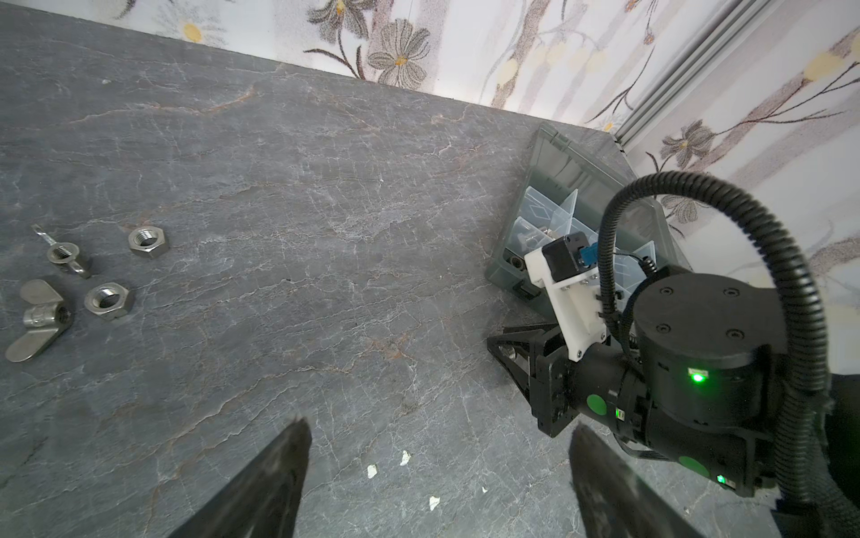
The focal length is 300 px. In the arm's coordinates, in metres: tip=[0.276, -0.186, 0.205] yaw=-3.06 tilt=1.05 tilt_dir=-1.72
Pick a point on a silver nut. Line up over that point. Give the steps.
Silver nut: pixel (109, 299)
Where the gripper would land: (350, 453)
Offset right in the image ≈ -0.204 m
Offset up in the image ≈ 0.100 m
Image right, in the arm's axes = (cos(yaw), sin(yaw)) = (cos(-3.06), sin(-3.06)) = (-0.997, -0.082)
Image up, in the arm's axes = (-sin(yaw), cos(yaw)) = (0.082, -0.997)
Move = offset right · image right + offset up · image up = -0.204 · (-0.997, -0.082) + 0.100 · (0.082, -0.997) = (0.212, -0.083) m
New position = tip + move = (0.276, -0.186) + (0.212, -0.083) = (0.488, -0.269) m
Distance to move = √(0.212² + (-0.083)²) = 0.228 m
Lined up before moving (within 0.02 m)? 0.228 ≥ 0.02, so no
